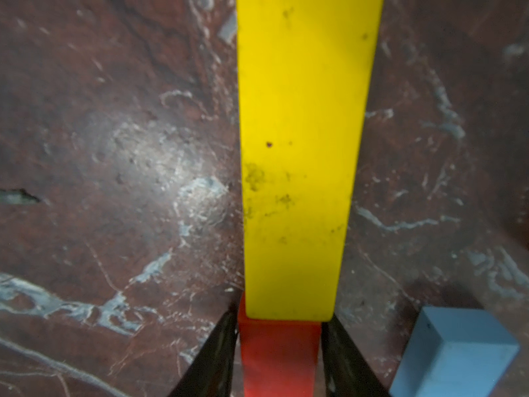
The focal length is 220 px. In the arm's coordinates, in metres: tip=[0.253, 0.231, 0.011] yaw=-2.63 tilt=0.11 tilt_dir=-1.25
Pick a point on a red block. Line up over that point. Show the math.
Red block: pixel (279, 361)
Where the gripper would land: (278, 322)
Error right in the picture ≈ 0.001 m
Error up in the picture ≈ -0.004 m
Picture right, in the arm's axes = (cos(yaw), sin(yaw)) = (cos(-2.63), sin(-2.63)) = (-0.872, -0.490)
Picture up, in the arm's axes = (-sin(yaw), cos(yaw)) = (0.490, -0.872)
Move = error right × picture right + error up × picture up = 0.001 × (-0.872, -0.490) + (-0.004) × (0.490, -0.872) = (-0.003, 0.003) m
New position = tip + move = (0.253, 0.231) + (-0.003, 0.003) = (0.250, 0.234) m
Distance to move = √((-0.003)² + 0.003²) = 0.004 m
Lined up to begin with (within 0.02 m)? 0.004 < 0.02, so yes
